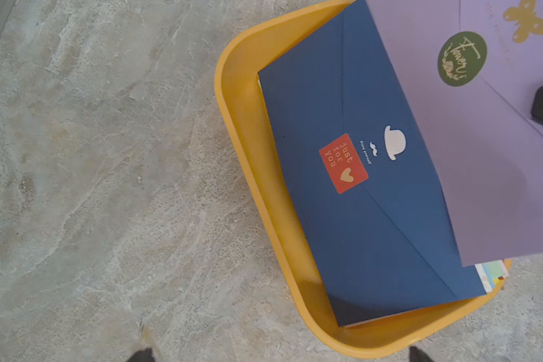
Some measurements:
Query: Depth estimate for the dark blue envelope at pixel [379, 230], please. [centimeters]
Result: 26.4
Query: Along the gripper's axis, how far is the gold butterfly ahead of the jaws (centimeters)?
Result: 13.9
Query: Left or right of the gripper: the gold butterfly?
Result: right
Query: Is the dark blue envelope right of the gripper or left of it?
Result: right
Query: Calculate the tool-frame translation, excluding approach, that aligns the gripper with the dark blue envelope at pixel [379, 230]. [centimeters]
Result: right: 7.1; down: 7.6
